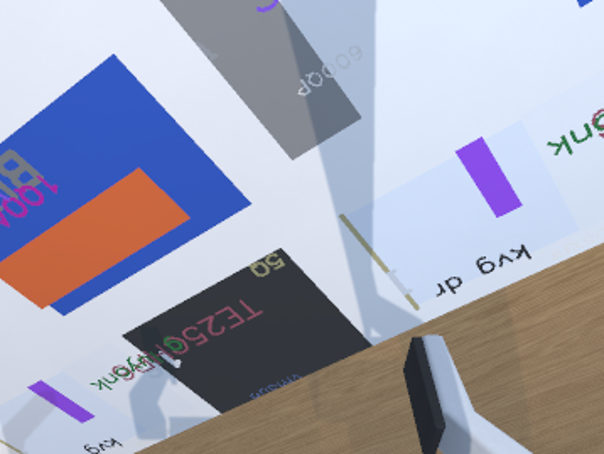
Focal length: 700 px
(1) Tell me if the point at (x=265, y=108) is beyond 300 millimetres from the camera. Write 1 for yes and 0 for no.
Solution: 0
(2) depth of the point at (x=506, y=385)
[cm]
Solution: 177.8 centimetres.
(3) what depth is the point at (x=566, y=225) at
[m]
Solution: 0.271 metres.
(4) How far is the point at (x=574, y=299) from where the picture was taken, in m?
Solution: 1.594 metres.
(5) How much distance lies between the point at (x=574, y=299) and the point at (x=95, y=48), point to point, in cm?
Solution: 154.5 centimetres.
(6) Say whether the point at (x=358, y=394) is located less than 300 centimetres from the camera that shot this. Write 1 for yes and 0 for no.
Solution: 1
